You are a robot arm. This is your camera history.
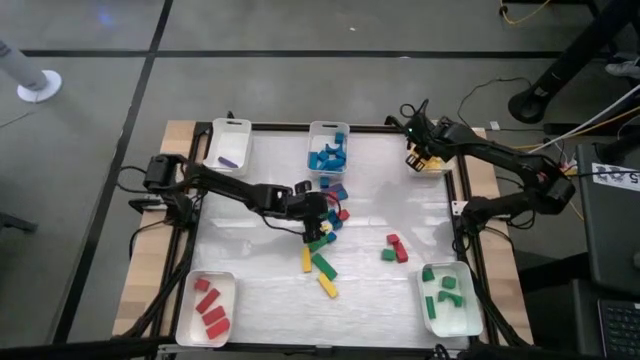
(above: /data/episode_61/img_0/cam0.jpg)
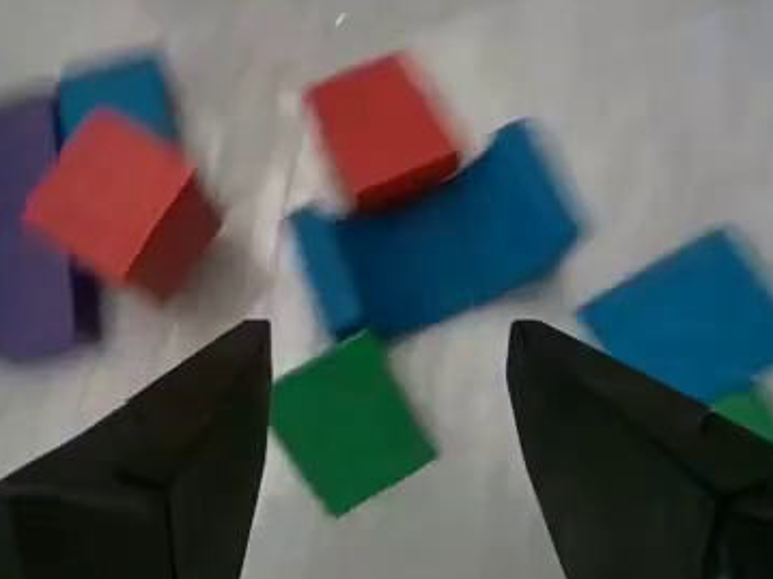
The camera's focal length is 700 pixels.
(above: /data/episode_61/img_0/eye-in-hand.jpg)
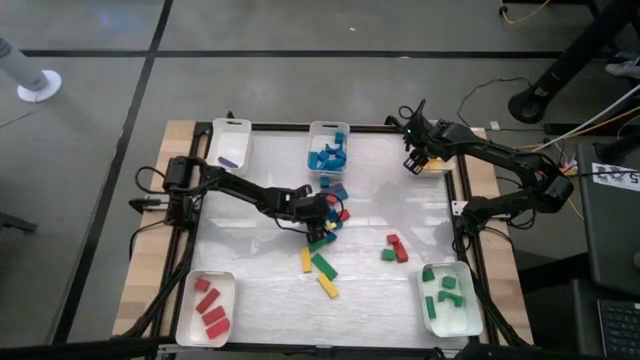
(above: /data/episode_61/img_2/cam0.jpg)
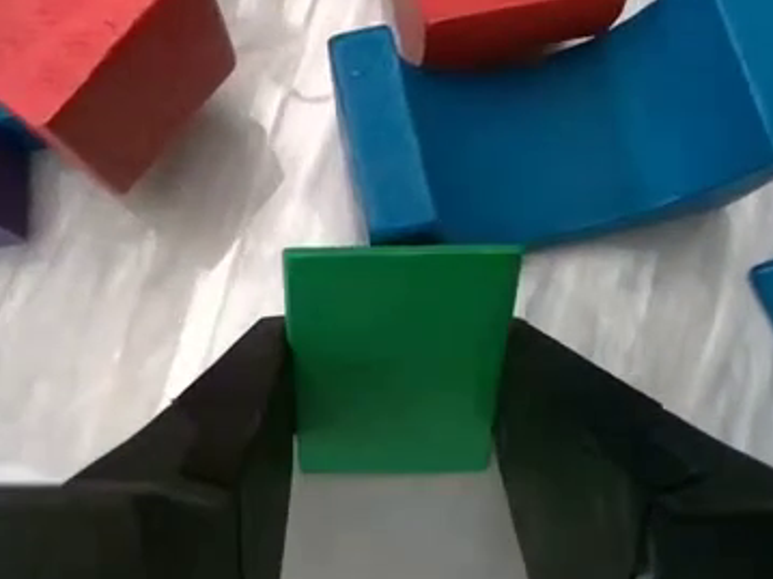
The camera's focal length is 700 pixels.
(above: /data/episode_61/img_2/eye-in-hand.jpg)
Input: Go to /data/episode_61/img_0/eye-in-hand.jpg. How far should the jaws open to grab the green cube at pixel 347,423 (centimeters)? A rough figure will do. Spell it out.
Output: three centimetres
